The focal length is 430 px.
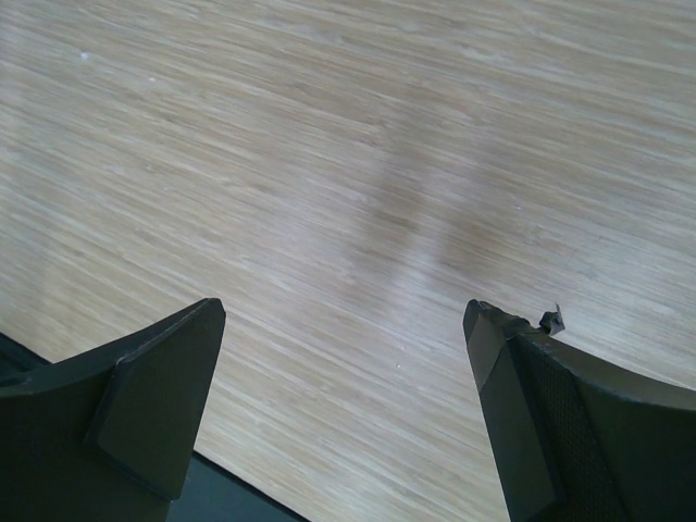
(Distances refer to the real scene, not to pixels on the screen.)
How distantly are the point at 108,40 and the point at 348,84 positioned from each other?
190mm

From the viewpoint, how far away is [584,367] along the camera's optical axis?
0.088m

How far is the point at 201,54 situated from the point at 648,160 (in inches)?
10.76

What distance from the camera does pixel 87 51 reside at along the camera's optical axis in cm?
31.3

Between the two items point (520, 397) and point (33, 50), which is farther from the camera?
point (33, 50)

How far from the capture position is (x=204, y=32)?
27.9 cm

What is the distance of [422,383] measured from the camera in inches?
10.60

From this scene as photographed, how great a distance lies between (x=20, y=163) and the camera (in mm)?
355

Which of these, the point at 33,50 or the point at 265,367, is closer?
the point at 265,367

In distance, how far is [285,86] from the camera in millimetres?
267

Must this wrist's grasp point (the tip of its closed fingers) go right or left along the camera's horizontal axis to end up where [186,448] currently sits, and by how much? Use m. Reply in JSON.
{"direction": "left", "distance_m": 0.043}

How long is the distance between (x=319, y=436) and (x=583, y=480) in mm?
249

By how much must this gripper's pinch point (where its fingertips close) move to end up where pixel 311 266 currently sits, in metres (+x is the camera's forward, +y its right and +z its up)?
(0.132, -0.022, 0.014)

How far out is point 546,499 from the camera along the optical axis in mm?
90

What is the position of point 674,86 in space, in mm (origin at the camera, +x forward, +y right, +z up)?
(203, 156, 84)

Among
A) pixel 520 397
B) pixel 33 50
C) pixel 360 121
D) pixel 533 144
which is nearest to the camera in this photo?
pixel 520 397

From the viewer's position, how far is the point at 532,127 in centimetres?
22.6

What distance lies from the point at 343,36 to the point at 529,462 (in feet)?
0.787

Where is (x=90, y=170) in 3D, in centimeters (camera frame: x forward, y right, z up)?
(33.1, -20.3, 7.1)

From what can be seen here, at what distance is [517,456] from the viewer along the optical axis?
0.106 meters

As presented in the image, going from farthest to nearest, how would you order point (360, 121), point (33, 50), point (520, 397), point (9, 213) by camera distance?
point (9, 213)
point (33, 50)
point (360, 121)
point (520, 397)

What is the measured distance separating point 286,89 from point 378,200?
9.2cm

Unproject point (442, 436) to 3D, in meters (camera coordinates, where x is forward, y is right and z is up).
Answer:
(0.271, 0.059, -0.112)

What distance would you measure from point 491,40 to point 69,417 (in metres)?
0.244

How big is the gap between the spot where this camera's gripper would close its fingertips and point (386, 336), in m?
0.129

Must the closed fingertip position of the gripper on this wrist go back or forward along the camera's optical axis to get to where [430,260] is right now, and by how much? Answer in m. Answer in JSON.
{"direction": "forward", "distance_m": 0.106}

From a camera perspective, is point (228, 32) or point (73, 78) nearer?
point (228, 32)
